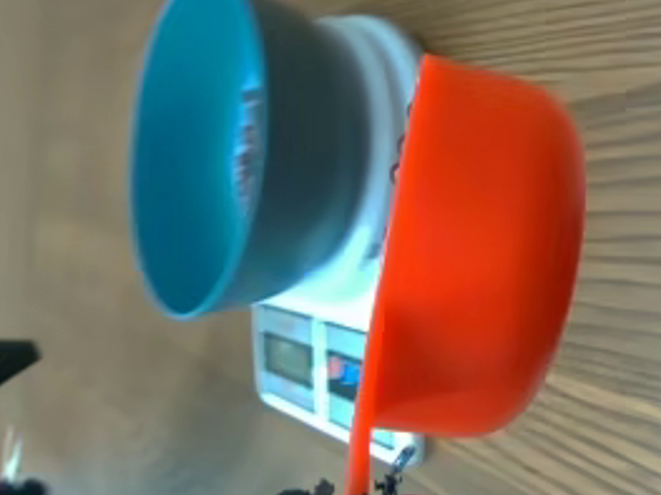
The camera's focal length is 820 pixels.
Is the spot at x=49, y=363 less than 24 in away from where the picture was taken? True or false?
False
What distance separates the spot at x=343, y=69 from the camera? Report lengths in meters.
Approx. 0.370 m
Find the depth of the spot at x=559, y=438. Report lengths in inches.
Approx. 12.6 in
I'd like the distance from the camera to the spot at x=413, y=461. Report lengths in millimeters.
Approx. 390 mm
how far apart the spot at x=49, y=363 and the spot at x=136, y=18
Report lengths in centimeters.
Approx. 45.0 cm
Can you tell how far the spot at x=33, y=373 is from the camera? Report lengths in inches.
Approx. 42.8 in
